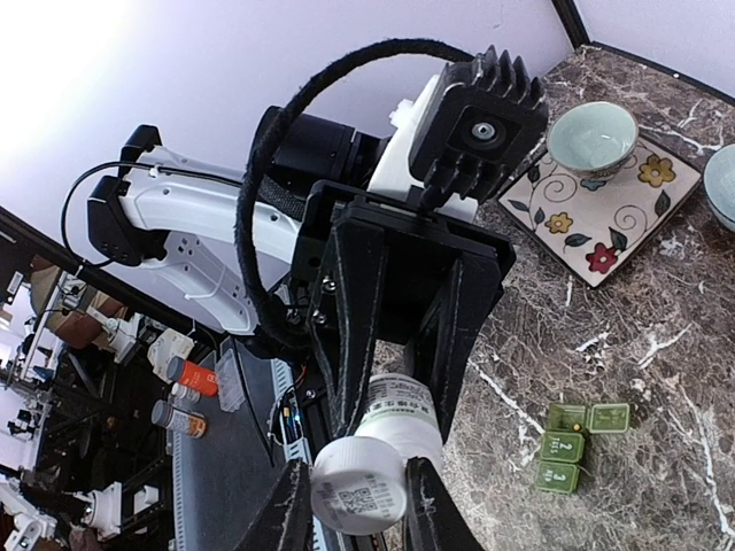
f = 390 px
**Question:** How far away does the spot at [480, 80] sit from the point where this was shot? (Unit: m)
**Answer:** approximately 0.100 m

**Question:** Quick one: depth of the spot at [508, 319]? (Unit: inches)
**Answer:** approximately 17.4 in

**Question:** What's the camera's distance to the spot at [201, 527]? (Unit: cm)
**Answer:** approximately 59.5 cm

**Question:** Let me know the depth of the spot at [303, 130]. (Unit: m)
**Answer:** approximately 0.227 m

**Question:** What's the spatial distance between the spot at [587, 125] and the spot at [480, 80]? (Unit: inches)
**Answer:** approximately 17.1 in

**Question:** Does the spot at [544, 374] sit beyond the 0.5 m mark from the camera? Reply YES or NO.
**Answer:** NO

